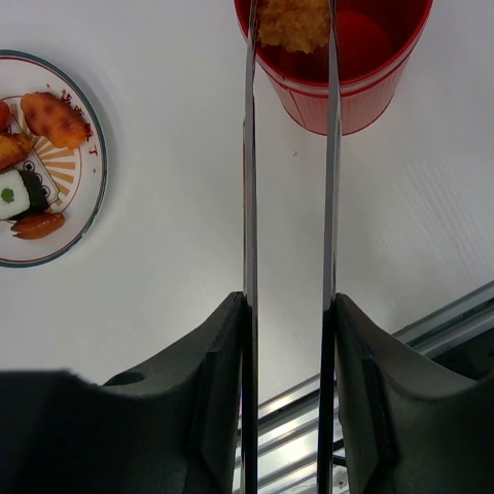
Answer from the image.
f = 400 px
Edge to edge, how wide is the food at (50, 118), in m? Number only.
0.036

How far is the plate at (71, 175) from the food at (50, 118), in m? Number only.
0.053

